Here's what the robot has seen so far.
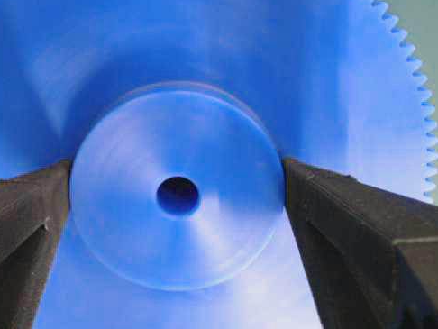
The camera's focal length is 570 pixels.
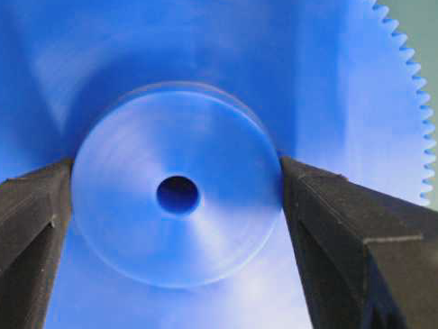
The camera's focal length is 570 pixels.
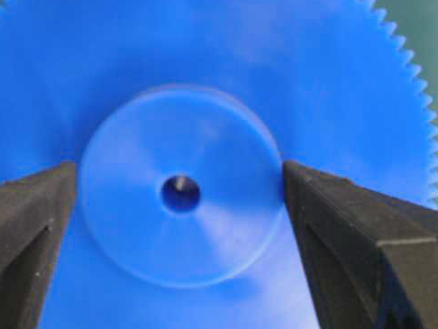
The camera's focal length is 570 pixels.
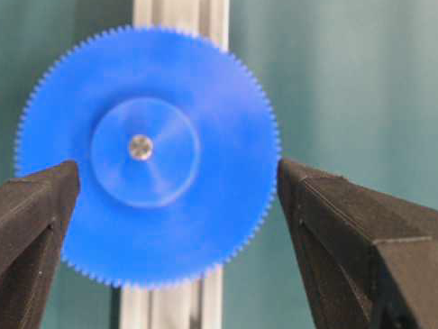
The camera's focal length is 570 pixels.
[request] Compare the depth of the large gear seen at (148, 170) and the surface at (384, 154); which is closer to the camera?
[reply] Pretty sure it's the large gear seen at (148, 170).
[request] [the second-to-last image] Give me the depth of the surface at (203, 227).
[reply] The camera is 16.7 centimeters from the surface at (203, 227).
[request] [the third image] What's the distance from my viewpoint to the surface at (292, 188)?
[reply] Approximately 15.0 centimeters.
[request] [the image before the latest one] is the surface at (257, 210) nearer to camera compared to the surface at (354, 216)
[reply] no
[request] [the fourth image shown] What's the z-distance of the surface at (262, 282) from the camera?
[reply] 36.8 centimeters or so.
